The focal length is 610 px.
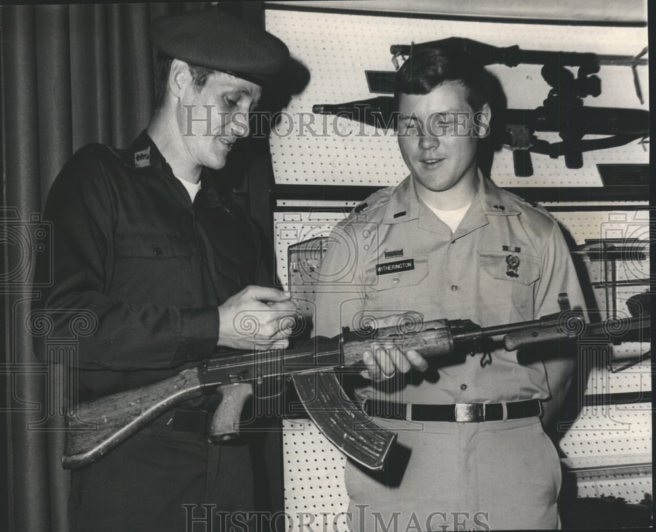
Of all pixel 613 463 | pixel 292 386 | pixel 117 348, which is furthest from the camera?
pixel 613 463

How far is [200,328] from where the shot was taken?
1140 mm

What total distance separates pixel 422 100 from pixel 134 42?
711 millimetres

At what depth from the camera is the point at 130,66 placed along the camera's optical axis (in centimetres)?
148

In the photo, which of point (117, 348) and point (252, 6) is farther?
point (252, 6)

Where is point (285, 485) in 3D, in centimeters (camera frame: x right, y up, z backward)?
(-10, -54, -150)

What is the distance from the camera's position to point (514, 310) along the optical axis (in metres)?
1.37

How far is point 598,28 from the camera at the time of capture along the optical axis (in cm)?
172

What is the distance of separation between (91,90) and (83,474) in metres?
0.88

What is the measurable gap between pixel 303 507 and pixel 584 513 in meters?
0.73

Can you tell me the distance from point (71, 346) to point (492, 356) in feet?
2.82

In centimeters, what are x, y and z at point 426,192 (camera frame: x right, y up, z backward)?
(23, 17, -143)

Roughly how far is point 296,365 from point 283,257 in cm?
40

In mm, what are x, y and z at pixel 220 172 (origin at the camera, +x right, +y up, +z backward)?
(-260, 226, -1473)

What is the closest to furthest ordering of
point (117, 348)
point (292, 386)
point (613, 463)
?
point (117, 348), point (292, 386), point (613, 463)

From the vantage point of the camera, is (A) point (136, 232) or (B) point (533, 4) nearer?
(A) point (136, 232)

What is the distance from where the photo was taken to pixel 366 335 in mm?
1242

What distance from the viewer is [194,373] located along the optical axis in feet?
3.78

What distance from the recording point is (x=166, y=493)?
1.15 metres

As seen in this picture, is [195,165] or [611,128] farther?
[611,128]

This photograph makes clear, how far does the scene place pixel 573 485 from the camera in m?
1.63

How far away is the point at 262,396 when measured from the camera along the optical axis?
4.24 feet

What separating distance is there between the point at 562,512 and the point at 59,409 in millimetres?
1294
